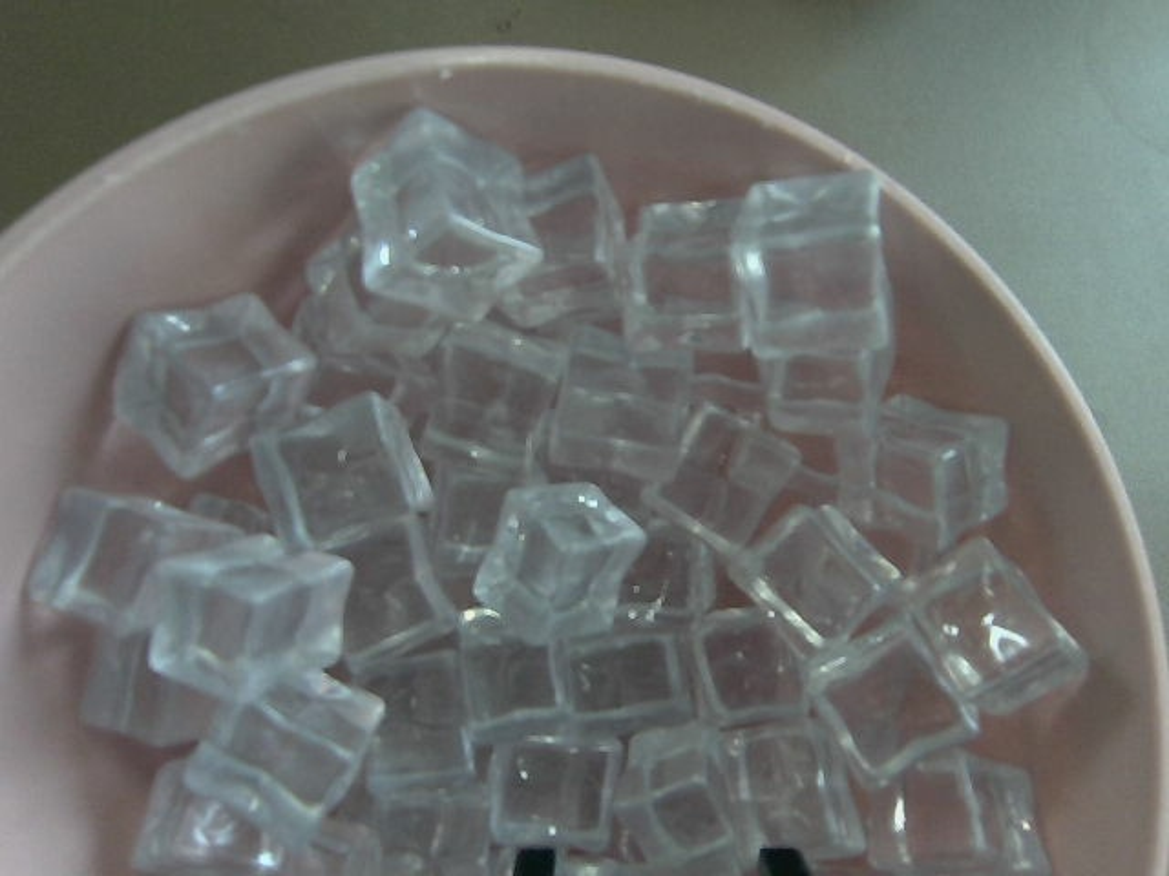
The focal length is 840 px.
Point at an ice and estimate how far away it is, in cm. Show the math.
Position in the image: (209, 375)
Opposite edges: (145, 435), (270, 314)
Span in pixels = √((270 - 145)² + (435 - 314)²) = 174 px
Real span ≈ 3.1 cm
Depth = focal length × real span / span in pixels = 840 × 3.1 / 174 = 15.0 cm
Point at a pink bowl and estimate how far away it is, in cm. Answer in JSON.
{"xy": [212, 208], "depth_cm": 14.5}
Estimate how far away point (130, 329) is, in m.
0.151
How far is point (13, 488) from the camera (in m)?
0.143
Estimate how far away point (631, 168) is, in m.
0.159
